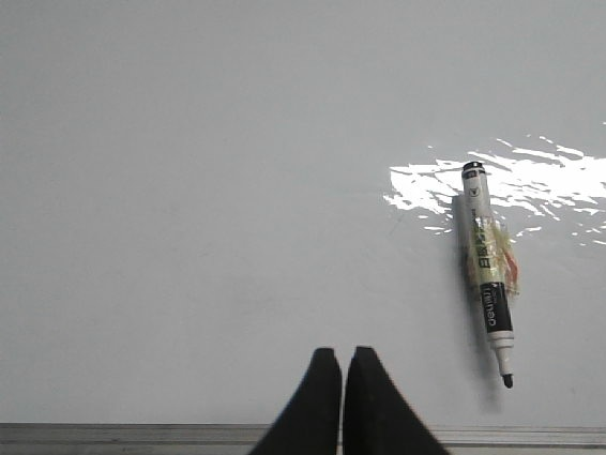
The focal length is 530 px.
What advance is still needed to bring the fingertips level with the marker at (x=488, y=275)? 6.8 inches.
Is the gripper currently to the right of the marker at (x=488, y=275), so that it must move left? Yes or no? No.
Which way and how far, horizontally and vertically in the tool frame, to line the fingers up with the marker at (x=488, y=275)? 3.3 inches to the right, then 2.1 inches down.
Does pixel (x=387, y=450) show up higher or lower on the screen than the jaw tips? Lower.
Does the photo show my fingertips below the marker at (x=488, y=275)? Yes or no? Yes.
